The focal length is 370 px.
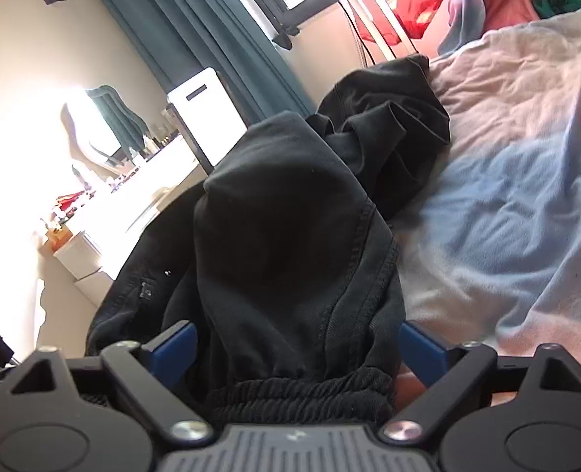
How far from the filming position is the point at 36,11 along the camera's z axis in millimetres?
1485

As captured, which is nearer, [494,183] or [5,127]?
[494,183]

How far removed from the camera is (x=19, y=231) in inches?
53.53

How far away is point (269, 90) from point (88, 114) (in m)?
1.02

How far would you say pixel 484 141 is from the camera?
14.49 inches

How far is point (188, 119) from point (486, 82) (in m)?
1.23

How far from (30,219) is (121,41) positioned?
51.94 inches

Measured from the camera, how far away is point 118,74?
76.09 inches

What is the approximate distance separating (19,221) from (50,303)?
0.41 meters

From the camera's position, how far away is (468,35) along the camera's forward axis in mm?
1080

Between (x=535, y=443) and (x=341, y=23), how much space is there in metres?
1.96

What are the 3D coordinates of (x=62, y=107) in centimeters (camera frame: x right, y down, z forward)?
(-124.2, -69.9, 162.8)

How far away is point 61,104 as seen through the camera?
162.3 cm

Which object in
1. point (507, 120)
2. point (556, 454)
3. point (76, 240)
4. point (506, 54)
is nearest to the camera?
point (556, 454)

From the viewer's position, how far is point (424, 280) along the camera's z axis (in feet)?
0.89

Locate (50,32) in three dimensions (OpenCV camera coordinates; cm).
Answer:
(-142.3, -120.3, 157.2)

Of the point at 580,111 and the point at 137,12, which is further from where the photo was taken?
the point at 137,12

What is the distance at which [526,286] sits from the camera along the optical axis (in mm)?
212

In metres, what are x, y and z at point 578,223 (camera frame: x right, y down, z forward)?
(0.216, -0.011, 0.214)

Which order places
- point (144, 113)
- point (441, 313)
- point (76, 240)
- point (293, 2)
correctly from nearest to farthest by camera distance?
1. point (441, 313)
2. point (76, 240)
3. point (293, 2)
4. point (144, 113)

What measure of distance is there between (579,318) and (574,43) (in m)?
0.48

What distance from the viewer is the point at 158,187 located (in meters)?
1.54

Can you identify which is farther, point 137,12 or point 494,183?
point 137,12
